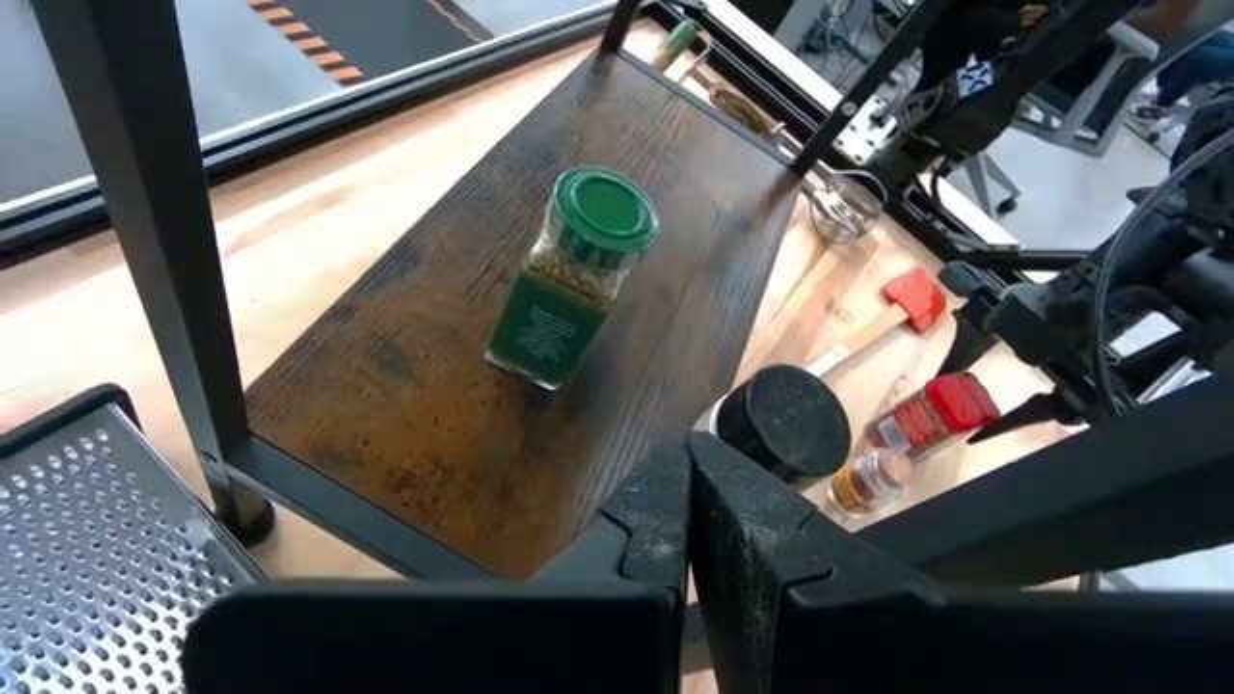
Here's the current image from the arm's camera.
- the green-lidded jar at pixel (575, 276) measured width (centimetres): 4.1
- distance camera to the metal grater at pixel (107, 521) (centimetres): 25.7
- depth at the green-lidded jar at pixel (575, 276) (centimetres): 24.9
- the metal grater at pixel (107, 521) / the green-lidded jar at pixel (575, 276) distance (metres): 0.220
